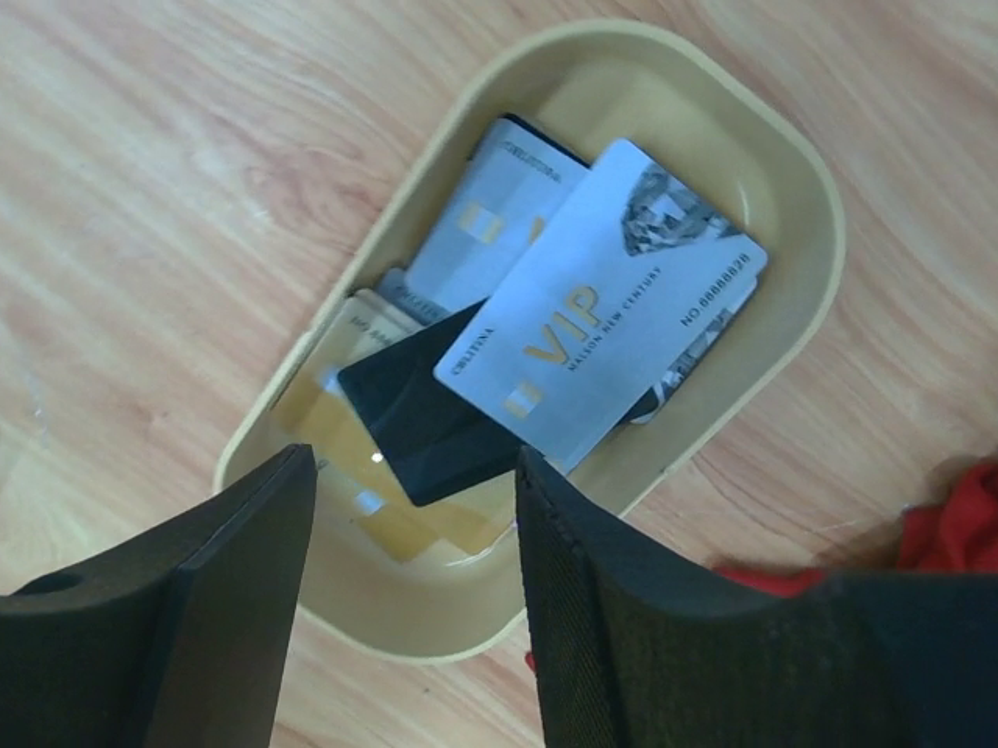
<question>Give the lateral move that would center the gripper on the silver VIP card seen at (641, 265).</question>
<answer>right 6.3 centimetres</answer>
<question>How far does the hand have to reach forward to get level with the silver VIP card seen at (641, 265)?</question>
<answer>6.1 centimetres</answer>
